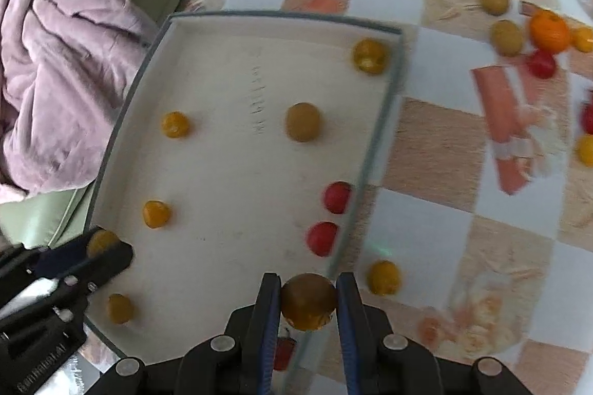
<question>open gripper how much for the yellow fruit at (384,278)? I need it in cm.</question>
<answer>about 2.0 cm</answer>
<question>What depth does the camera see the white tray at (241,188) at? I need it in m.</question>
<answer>about 0.222 m</answer>
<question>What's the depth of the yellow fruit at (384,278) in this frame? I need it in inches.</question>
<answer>about 6.9 in</answer>
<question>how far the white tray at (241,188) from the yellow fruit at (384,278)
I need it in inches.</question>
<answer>about 4.6 in</answer>
